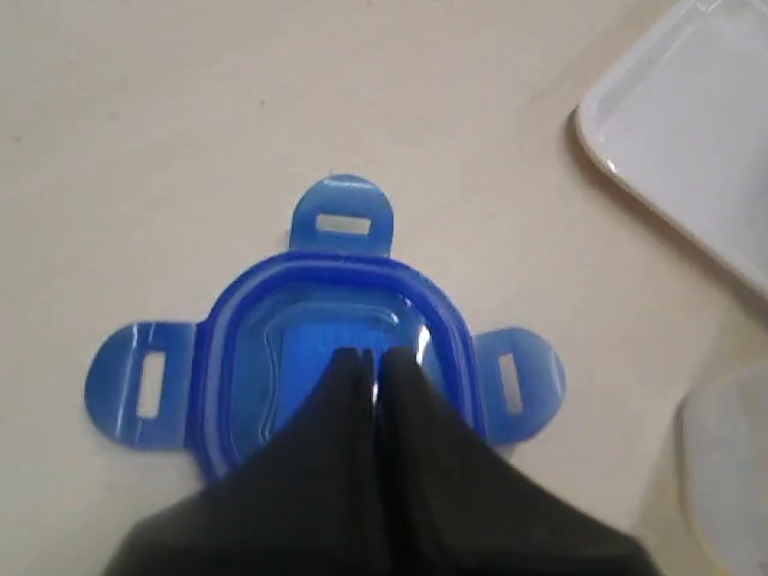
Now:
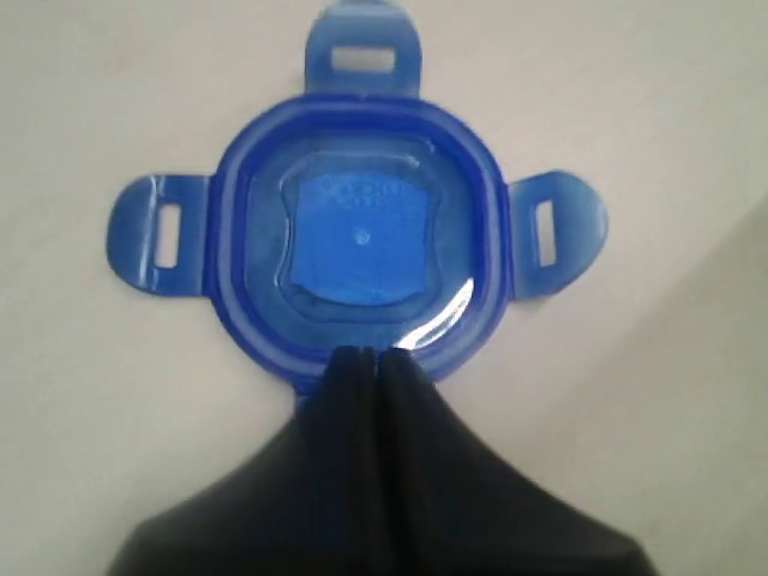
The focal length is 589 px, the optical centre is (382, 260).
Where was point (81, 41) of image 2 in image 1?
out of view
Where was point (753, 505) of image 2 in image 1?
out of view
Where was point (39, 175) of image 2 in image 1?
out of view
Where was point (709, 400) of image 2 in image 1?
out of view
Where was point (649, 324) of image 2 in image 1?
out of view
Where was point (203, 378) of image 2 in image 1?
out of view
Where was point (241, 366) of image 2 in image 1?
out of view
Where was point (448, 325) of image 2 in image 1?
out of view
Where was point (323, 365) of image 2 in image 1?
out of view
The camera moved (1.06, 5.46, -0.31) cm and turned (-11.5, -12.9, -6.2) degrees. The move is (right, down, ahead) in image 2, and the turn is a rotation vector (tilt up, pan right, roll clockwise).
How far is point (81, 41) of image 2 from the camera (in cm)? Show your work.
In image 1: out of view, so can't triangulate
Depth ~ 17.4 cm
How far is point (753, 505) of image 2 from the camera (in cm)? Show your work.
In image 1: out of view, so can't triangulate
Depth ~ 15.4 cm
